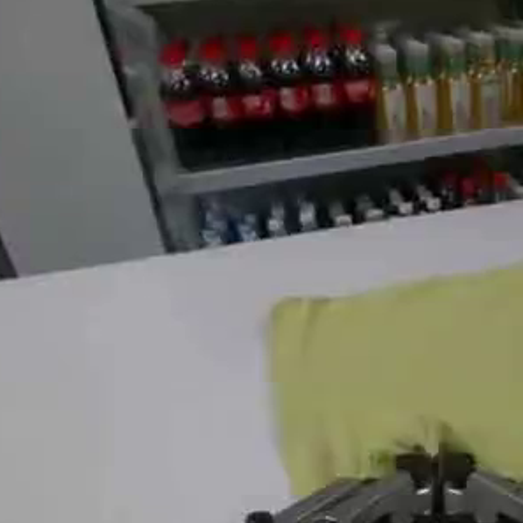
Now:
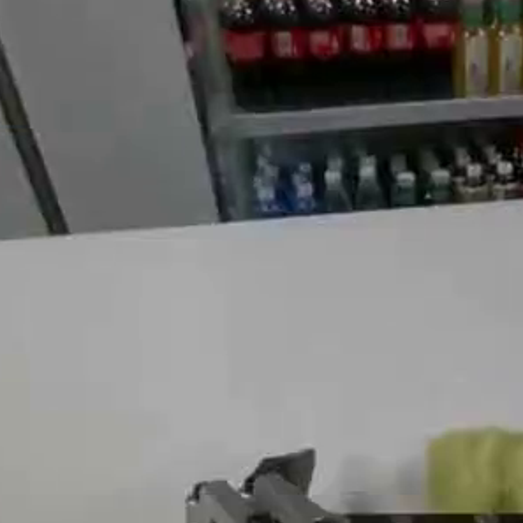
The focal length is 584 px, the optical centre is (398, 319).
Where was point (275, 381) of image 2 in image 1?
[199, 361]
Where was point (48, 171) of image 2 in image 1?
[5, 244]
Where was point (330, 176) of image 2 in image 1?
[273, 224]
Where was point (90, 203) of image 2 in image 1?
[45, 263]
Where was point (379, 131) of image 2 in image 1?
[317, 179]
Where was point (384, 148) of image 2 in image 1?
[322, 195]
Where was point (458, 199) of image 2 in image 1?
hidden
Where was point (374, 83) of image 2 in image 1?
[306, 137]
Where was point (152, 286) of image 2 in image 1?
[100, 307]
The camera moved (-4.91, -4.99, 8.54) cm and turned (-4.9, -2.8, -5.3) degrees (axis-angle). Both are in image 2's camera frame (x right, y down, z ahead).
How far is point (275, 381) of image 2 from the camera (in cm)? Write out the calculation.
Same point in image 1: (199, 361)
Lens distortion: small
With the camera's turn undone = (199, 361) rotated by (4.9, 2.8, 5.3) degrees = (230, 294)
Disparity in y = 294 - 381 = -87 px
Pixels from centre = 294 - 319 = -25 px
Depth = (focal length * move down - pixels from centre * move ahead) / disparity = (584 * (-4.99) - (-25) * 8.54) / (-87) = (-2914.16 - (-213.5)) / (-87) = -2700.66 / (-87) = 31.0 cm
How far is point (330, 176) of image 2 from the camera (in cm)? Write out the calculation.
Same point in image 1: (273, 224)
Lens distortion: small
With the camera's turn undone = (273, 224) rotated by (4.9, 2.8, 5.3) degrees = (312, 163)
Disparity in x = 312 - 330 = -18 px
Pixels from centre = 312 - 398 = -86 px
Depth = (focal length * move right - pixels from centre * move ahead) / disparity = (584 * (-4.91) - (-86) * 8.54) / (-18) = (-2867.44 - (-734.44)) / (-18) = -2133 / (-18) = 118.5 cm
